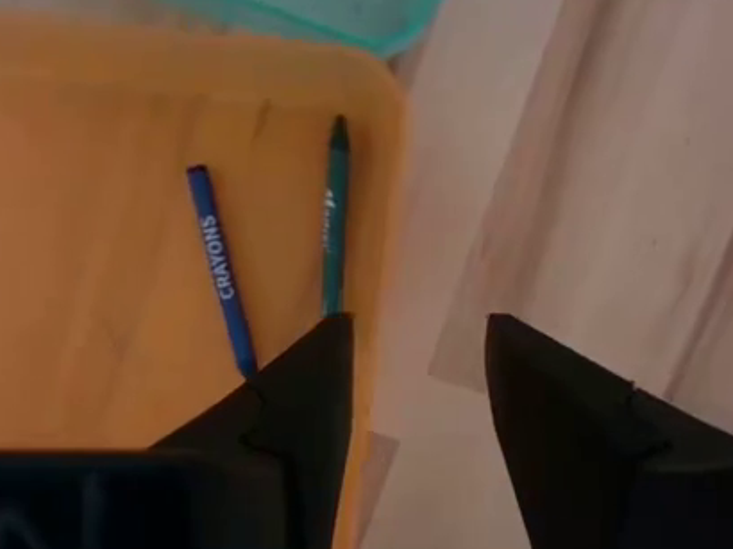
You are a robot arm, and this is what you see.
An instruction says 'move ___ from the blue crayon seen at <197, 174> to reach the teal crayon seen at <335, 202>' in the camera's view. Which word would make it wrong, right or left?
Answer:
left
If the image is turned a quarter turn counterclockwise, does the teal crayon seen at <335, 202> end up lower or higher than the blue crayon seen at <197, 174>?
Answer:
higher
